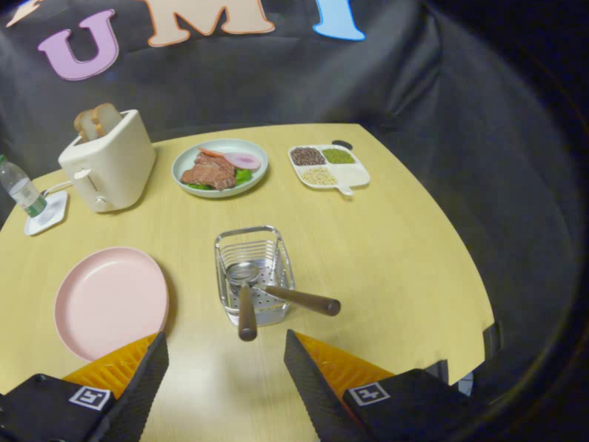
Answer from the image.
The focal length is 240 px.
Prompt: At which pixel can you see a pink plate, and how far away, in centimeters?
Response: (111, 301), 27.0 centimetres

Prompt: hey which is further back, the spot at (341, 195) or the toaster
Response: The spot at (341, 195).

